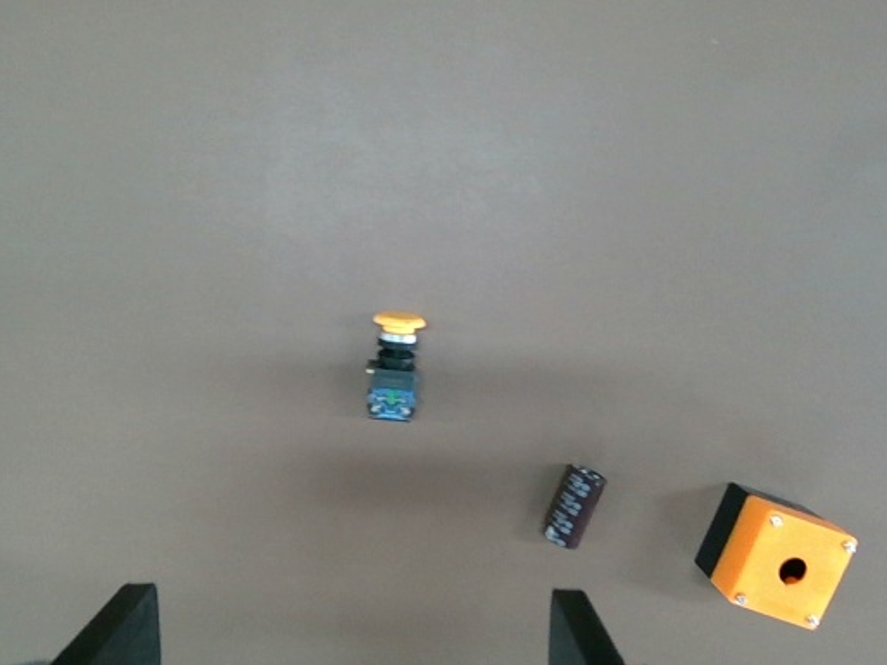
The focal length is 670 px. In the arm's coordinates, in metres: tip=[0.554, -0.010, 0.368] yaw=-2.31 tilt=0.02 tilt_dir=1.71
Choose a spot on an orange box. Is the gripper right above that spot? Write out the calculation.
Orange box: pixel (777, 558)
Going straight down, the gripper lands at: (391, 381)
Offset right in the picture ≈ 0.284 m
Offset up in the picture ≈ -0.130 m
Picture right, in the arm's axes = (cos(yaw), sin(yaw)) = (cos(-2.31), sin(-2.31)) = (-0.674, -0.739)
Picture up, in the arm's axes = (-sin(yaw), cos(yaw)) = (0.739, -0.674)
Move = offset right × picture right + offset up × picture up = 0.284 × (-0.674, -0.739) + (-0.130) × (0.739, -0.674) = (-0.287, -0.122) m
Target = tip + move = (0.554, -0.010) + (-0.287, -0.122) = (0.267, -0.132) m
Length of the move = √((-0.287)² + (-0.122)²) = 0.312 m
Lined up (within 0.02 m)? 0.312 ≥ 0.02, so no
